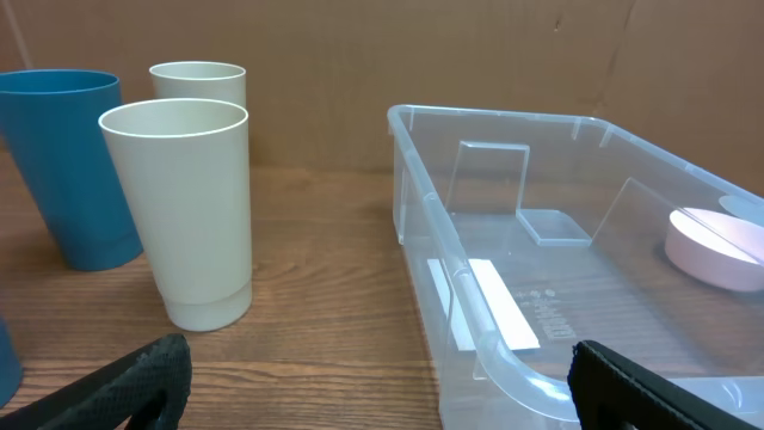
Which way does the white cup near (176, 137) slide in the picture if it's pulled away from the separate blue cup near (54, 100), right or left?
Right

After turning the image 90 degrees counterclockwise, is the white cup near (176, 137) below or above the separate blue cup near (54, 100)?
Above

